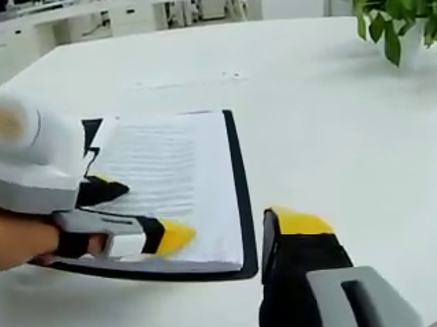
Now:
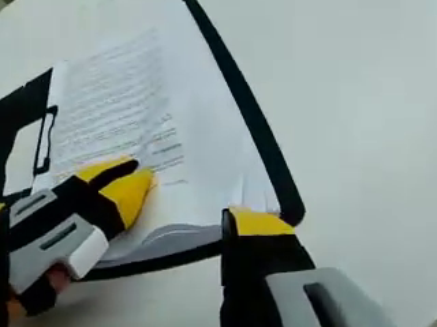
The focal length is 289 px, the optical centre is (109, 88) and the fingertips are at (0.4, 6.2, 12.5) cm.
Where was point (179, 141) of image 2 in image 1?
[192, 204]
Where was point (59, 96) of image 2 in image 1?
[103, 142]
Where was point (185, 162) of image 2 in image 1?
[190, 218]
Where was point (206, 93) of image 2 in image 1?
[219, 184]
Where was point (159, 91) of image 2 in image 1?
[185, 169]
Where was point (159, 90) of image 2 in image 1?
[185, 168]
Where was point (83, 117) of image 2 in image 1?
[119, 164]
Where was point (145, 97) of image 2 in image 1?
[172, 168]
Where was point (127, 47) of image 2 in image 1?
[168, 129]
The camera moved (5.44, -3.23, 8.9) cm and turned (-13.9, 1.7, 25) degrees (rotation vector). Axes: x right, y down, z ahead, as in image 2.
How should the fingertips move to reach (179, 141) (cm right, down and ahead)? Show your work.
Same point in image 1: (192, 204)
Lens distortion: too large to triangulate
Estimated depth ≈ 21.8 cm
Right of the camera ≈ 5.4 cm
Down from the camera ≈ 4.1 cm
From the fingertips = (right, down, depth) - fingertips = (5.4, 4.1, 21.8) - (0.4, 6.2, 12.5) = (5.0, -2.1, 9.3) cm
Would the fingertips close on that exact spot? no
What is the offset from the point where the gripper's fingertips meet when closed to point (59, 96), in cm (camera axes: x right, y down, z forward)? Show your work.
Same point in image 1: (103, 142)
Lens distortion: small
With the camera's turn undone = (103, 142) rotated by (13.9, -1.7, -25) degrees = (103, 73)
Shift in x = 103 - 59 = 44 px
Pixels from centre = 103 - 109 = -6 px
Depth = (focal length * move right - pixels from centre * move ahead) / shift = (289 * 5.44 - (-6) * 8.9) / 44 = (1572.16 - (-53.4)) / 44 = 1625.56 / 44 = 36.9 cm
Right of the camera = (x - centre x) * depth / focal length = (59 - 109) * 36.9 / 289 = -6.4 cm
Down from the camera = (y - centre y) * depth / focal length = (96 - 88) * 36.9 / 289 = 1.0 cm
From the fingertips = (right, down, depth) - fingertips = (-6.4, 1.0, 36.9) - (0.4, 6.2, 12.5) = (-6.8, -5.2, 24.4) cm
Would the fingertips close on that exact spot? no
